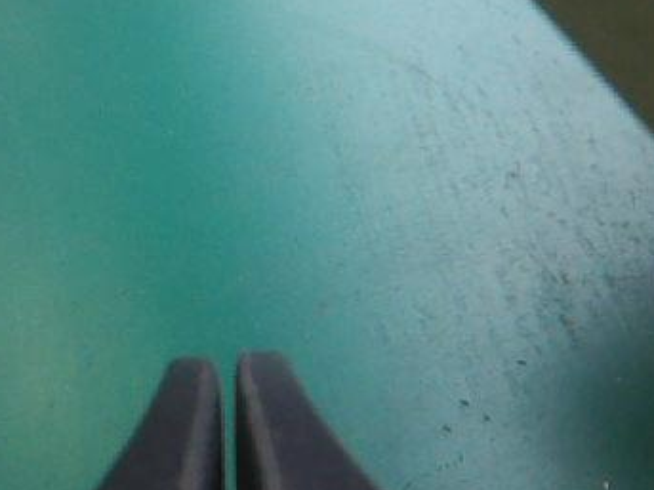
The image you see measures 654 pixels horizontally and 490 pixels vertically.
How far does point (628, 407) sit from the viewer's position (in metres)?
0.399

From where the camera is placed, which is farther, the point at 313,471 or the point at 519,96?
the point at 519,96

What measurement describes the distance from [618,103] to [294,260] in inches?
6.67

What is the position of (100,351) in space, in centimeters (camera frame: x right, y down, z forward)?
(-11.0, 5.2, 45.5)

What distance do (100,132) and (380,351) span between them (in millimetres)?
208

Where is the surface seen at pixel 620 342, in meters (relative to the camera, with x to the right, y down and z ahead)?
(0.119, 0.039, 0.412)

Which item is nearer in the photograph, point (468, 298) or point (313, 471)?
point (313, 471)

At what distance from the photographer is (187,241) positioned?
0.474 metres

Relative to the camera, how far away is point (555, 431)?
1.312 ft

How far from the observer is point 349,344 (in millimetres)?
432

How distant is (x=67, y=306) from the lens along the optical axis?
1.542ft

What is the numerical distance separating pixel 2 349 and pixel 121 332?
64mm

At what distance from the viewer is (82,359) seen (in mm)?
454

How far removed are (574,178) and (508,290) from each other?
0.064m

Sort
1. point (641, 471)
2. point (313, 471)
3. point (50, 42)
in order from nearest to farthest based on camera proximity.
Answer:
point (313, 471)
point (641, 471)
point (50, 42)

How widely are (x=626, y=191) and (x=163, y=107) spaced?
242 mm

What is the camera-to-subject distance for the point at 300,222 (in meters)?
0.467

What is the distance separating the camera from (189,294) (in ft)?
1.508

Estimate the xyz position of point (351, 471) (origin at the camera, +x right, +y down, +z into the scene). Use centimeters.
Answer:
(0.2, 2.1, 9.1)

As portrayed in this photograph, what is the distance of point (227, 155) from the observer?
495mm

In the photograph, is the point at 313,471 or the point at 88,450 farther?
the point at 88,450

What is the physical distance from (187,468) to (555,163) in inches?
15.35

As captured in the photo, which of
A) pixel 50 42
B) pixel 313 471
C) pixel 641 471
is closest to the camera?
pixel 313 471
